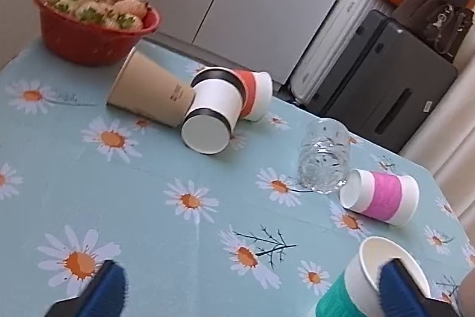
Q1. Estimate where the brown cup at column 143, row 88 is relative to the camera in 3D, returning x, y, z in cm with axes x right, y down, z forward.
A1. [-11.9, -8.4, 38.4]

